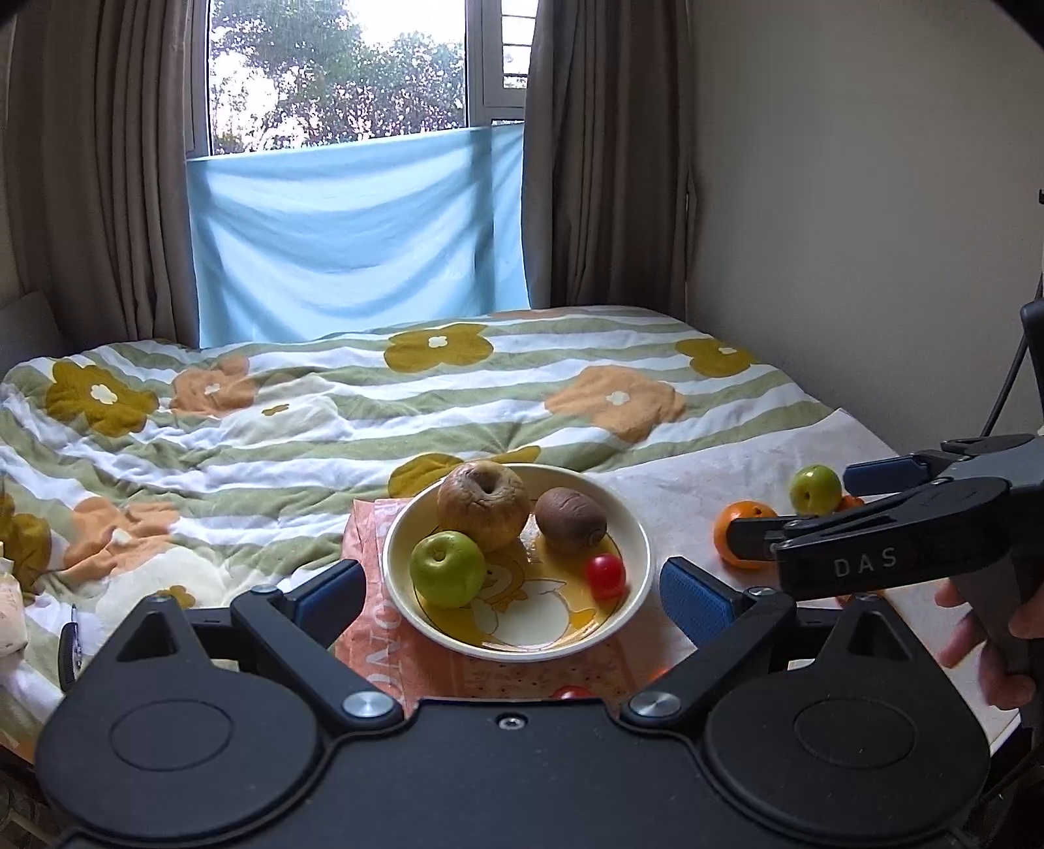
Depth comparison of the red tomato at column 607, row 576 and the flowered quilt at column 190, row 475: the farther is the flowered quilt.
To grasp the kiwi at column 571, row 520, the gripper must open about 1.9 inches.
